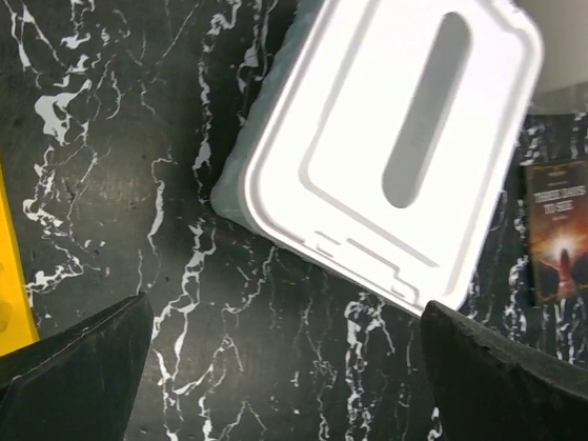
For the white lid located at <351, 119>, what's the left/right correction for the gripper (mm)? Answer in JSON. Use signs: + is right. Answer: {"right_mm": 44}
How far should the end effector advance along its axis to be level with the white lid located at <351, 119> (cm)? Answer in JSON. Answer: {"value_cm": 18.2}
